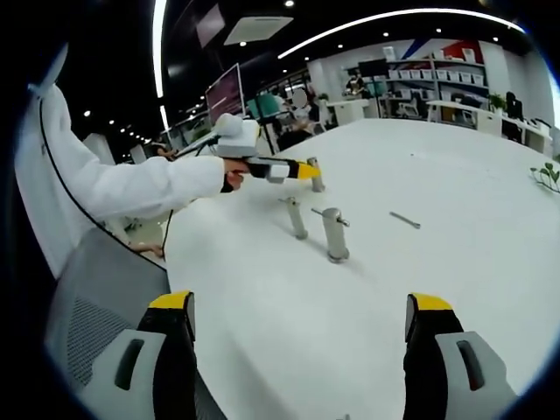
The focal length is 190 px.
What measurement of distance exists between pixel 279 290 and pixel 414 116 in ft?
15.05

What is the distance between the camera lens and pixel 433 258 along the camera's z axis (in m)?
0.16

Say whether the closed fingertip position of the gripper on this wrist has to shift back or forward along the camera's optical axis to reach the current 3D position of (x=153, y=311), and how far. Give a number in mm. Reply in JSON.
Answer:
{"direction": "back", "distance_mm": 59}

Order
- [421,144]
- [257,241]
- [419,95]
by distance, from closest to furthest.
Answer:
[257,241] → [421,144] → [419,95]

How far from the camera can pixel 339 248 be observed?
7.86 inches

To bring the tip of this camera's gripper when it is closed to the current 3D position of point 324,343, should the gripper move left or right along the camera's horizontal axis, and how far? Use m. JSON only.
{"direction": "right", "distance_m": 0.025}

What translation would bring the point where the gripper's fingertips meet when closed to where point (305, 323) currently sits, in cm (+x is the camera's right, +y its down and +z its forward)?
(1.0, 4.2, 3.1)

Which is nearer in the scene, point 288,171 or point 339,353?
point 339,353

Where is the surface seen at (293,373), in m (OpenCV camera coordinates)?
(0.002, 0.134, 0.116)

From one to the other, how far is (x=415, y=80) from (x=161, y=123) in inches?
270.96

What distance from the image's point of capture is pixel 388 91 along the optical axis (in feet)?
12.69

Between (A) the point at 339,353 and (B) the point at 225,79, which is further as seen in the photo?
(B) the point at 225,79

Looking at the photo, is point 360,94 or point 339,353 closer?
point 339,353

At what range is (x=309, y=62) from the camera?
4.35 metres

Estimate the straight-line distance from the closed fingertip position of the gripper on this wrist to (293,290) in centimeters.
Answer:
7.1

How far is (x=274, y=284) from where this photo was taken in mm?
207

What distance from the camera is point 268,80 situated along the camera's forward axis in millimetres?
1588

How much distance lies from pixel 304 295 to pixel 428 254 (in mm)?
151

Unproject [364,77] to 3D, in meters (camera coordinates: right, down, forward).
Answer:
(1.525, -2.859, 2.876)

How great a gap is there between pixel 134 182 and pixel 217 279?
19.7 centimetres

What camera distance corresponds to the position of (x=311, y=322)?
15.6cm

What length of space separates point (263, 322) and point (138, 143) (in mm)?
5862

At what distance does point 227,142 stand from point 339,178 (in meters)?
0.24

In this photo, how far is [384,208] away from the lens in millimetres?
261

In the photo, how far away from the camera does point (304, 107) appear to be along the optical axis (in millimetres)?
2256

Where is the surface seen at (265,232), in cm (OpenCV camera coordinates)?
(-4.1, 2.8, 30.0)

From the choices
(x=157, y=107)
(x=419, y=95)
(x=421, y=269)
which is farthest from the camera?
(x=157, y=107)
